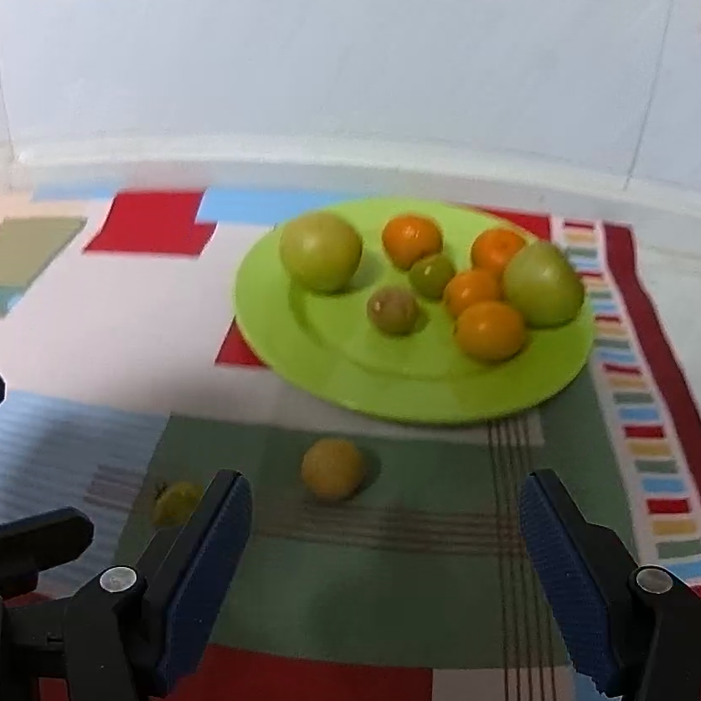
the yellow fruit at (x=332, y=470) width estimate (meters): 0.03
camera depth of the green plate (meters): 0.25
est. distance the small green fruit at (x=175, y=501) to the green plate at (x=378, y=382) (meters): 0.11
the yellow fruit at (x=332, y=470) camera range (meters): 0.20
